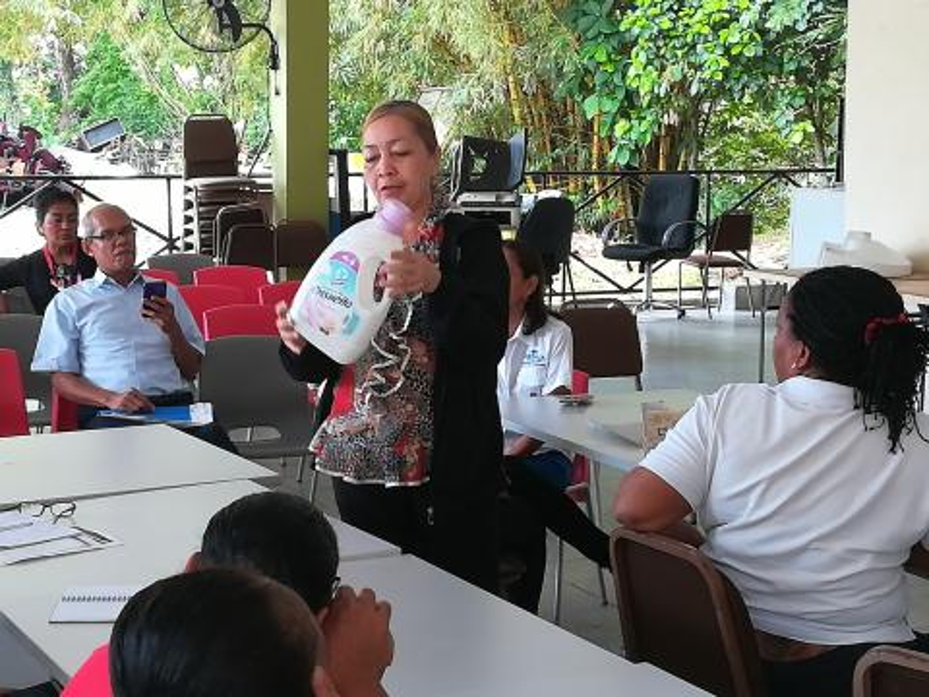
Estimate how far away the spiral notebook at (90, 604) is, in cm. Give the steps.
Opposite edges: (49, 622), (143, 586)
True size: about 16.1 cm
Apparent size = sqrt((143 - 49)^2 + (622 - 586)^2) = 101 px
Focal length: about 1450 px
Distance from the camera = focal length * true size / apparent size = 1450 * 16.1 / 101 = 231.1 cm
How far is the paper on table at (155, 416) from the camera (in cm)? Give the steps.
Opposite edges: (98, 416), (212, 406)
True size: about 33.4 cm
Apparent size = sqrt((212 - 98)^2 + (416 - 406)^2) = 114 px
Distance from the camera = focal length * true size / apparent size = 1450 * 33.4 / 114 = 424.8 cm
